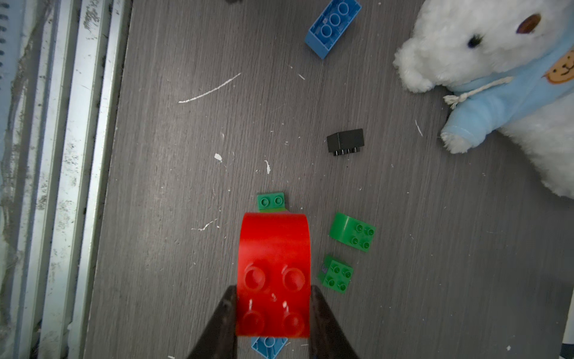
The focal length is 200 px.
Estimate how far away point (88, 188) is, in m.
0.23
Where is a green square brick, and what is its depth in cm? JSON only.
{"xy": [353, 232], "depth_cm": 24.9}
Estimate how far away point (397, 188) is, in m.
0.28
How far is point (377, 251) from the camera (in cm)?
27.6
